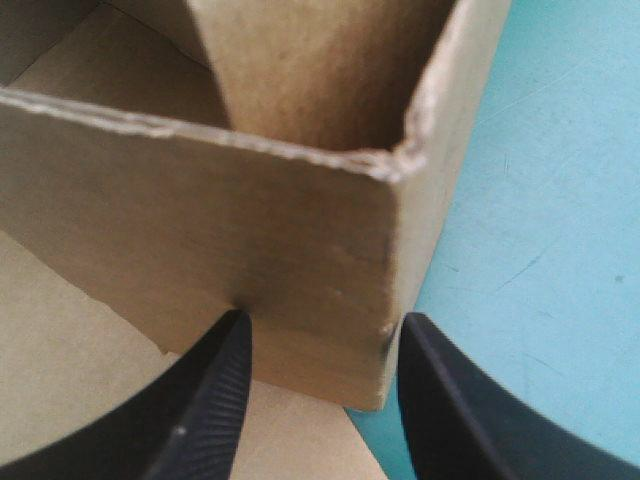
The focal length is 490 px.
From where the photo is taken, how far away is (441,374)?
0.089m

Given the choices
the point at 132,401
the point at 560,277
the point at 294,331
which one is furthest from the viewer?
the point at 560,277

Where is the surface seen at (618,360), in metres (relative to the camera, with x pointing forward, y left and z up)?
(0.220, -0.132, -0.063)

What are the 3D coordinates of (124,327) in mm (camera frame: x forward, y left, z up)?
(245, 96, -55)

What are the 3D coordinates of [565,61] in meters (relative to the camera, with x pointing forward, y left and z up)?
(0.283, -0.140, 0.088)

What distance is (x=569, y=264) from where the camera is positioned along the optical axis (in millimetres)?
238

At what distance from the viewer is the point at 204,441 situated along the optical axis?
0.261 ft

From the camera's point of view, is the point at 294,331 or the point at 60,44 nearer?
the point at 294,331

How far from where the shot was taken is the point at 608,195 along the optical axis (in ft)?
0.817

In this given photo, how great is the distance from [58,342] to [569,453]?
243mm

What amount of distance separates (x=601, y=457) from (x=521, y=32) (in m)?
0.281

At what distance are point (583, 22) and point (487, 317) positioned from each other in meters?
0.188

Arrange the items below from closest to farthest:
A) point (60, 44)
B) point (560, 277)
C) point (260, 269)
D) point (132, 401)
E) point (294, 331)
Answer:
point (132, 401) < point (260, 269) < point (294, 331) < point (560, 277) < point (60, 44)

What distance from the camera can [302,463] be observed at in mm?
213

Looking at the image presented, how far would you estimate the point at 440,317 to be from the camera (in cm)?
23.5

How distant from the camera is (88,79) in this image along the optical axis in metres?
0.313

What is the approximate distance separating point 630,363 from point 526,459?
0.631 ft

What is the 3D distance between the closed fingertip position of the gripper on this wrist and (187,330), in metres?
0.074

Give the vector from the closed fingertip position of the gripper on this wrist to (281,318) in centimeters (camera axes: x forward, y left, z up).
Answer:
(0.5, 1.1, 0.6)

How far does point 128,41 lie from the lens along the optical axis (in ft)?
1.050

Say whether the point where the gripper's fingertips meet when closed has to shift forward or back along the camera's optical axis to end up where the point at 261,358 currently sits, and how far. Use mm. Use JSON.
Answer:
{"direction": "forward", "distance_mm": 59}

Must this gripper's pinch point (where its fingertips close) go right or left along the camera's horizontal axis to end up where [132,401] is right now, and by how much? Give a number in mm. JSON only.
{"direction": "left", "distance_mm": 31}

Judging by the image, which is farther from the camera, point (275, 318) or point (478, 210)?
point (478, 210)

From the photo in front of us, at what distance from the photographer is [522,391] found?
21.9 cm

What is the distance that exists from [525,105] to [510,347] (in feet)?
0.436

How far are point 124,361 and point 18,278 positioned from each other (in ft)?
0.255
